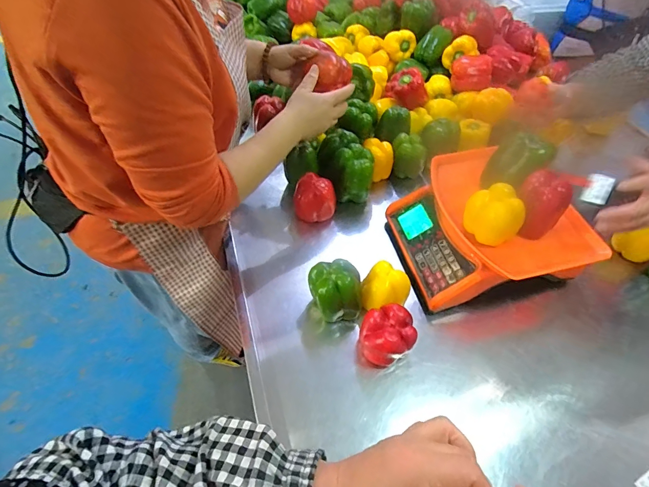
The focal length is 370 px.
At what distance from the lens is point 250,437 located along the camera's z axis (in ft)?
0.986

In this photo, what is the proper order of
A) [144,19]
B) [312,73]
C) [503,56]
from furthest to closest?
[503,56] > [312,73] > [144,19]

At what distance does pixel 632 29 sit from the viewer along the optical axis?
3.898ft

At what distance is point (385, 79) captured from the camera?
104.4cm

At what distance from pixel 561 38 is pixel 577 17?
0.075 m

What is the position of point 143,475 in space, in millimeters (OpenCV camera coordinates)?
(-139, 178, 286)

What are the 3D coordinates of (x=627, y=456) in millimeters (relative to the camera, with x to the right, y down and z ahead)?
(437, 307, 538)

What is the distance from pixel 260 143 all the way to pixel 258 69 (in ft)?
0.811

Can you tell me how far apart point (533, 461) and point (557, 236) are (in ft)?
1.148

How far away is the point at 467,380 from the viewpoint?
23.60 inches

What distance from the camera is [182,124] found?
1.472 feet

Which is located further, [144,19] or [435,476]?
[144,19]

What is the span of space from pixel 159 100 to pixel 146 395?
134.8 centimetres

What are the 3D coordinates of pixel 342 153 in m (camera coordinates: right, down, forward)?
(0.036, -0.178, 0.739)

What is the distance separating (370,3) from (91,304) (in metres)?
1.691

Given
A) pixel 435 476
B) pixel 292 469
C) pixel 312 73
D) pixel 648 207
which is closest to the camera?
pixel 435 476

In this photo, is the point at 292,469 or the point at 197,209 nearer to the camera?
the point at 292,469

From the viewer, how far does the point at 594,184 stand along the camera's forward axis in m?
0.835

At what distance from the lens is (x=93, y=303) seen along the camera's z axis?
1665mm

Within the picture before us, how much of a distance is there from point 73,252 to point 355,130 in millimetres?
1476

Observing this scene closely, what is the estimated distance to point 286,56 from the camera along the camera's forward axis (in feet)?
2.354

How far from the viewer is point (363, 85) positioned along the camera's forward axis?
850 mm
